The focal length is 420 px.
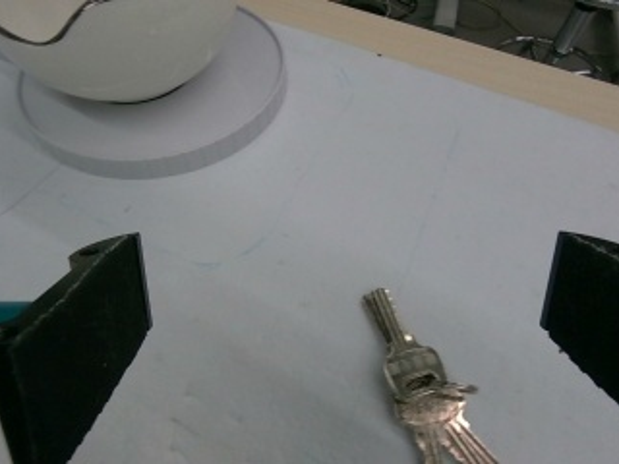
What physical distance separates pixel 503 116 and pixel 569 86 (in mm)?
100

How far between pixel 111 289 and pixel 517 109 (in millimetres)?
287

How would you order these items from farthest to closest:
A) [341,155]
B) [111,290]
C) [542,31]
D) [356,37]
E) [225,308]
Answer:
[542,31], [356,37], [341,155], [225,308], [111,290]

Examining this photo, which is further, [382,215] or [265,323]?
[382,215]

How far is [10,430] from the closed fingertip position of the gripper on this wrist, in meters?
0.08

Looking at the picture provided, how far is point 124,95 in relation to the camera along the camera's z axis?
22.2 cm

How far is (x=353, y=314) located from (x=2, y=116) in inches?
9.64

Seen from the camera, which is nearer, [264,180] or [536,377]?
[536,377]

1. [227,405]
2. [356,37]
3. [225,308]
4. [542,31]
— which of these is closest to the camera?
[227,405]

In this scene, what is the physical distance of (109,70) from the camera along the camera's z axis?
199 millimetres

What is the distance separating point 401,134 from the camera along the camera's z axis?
0.873ft

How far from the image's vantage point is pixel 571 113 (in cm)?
31.4

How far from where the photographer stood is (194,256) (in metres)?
0.21

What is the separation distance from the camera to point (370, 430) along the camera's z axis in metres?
0.17

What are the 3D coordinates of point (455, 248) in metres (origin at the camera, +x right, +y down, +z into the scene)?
(0.076, 0.009, 0.222)

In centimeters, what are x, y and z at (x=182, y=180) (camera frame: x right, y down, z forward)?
(-7.2, -2.9, 23.7)

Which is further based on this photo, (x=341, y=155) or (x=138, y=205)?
(x=341, y=155)

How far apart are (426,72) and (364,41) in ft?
0.25

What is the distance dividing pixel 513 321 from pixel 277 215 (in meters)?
0.13

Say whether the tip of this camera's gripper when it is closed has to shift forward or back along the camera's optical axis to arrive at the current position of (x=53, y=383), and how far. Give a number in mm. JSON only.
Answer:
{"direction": "back", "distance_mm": 52}

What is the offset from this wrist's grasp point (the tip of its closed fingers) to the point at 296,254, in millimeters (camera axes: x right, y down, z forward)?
(-13, 5, 103)

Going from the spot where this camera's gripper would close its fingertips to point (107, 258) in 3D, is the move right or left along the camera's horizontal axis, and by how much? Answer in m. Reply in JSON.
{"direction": "left", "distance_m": 0.044}

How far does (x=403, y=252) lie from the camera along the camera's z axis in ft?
0.72

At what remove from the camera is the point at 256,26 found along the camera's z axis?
0.30 meters

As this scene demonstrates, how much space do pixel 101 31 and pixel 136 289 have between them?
14.8cm

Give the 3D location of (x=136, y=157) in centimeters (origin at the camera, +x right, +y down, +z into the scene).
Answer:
(-9.4, -4.0, 22.4)

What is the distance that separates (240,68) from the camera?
270mm
